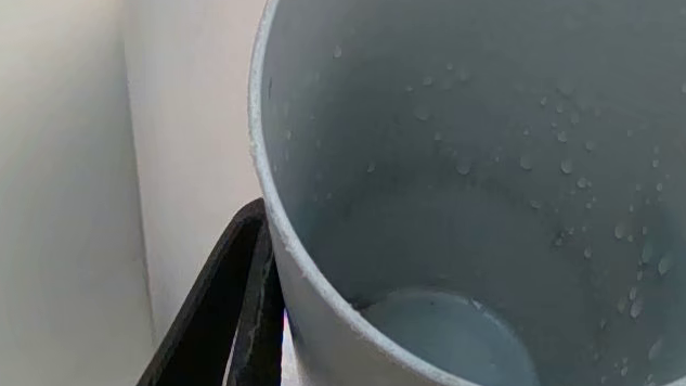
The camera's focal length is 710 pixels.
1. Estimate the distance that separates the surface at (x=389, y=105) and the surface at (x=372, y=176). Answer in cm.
about 1.9 cm
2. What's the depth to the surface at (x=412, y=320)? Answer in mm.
about 174 mm
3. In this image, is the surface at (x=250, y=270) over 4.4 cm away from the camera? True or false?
true
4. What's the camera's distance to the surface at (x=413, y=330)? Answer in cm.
about 17.2 cm
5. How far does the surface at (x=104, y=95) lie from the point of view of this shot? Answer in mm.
about 115 mm
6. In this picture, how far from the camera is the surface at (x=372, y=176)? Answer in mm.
about 148 mm
